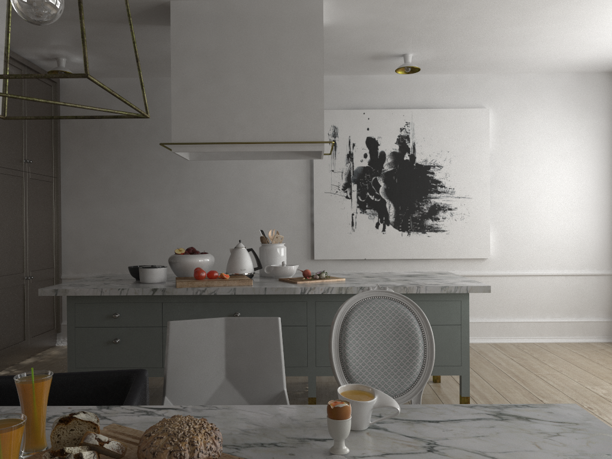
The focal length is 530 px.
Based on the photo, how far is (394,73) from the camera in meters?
4.66

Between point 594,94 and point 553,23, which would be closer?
point 553,23

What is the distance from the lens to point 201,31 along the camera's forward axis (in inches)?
123

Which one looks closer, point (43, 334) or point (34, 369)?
point (34, 369)

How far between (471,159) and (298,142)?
7.18 feet

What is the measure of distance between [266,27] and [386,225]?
7.05 ft

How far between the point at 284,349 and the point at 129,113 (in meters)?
2.00

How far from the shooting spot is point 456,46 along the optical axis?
13.0 ft

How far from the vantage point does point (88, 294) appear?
2769mm

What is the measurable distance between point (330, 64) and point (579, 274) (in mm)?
2839

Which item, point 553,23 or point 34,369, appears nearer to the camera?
point 553,23

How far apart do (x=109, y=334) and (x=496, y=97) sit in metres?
3.72

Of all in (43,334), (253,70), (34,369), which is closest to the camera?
(253,70)

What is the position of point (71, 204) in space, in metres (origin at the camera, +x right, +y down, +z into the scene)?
(-2.09, -0.22, 4.73)

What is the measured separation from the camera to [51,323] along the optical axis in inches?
181

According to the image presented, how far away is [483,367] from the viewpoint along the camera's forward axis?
3.87 meters

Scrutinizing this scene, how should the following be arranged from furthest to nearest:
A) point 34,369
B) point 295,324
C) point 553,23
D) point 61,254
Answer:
point 61,254
point 34,369
point 553,23
point 295,324

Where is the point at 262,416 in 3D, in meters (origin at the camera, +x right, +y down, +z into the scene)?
(-0.10, 0.45, 1.28)

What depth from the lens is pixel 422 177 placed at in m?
4.66

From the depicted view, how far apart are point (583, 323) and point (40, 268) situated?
469cm

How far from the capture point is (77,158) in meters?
4.73

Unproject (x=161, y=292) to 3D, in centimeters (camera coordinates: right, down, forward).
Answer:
(-76, 33, 276)

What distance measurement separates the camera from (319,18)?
123 inches
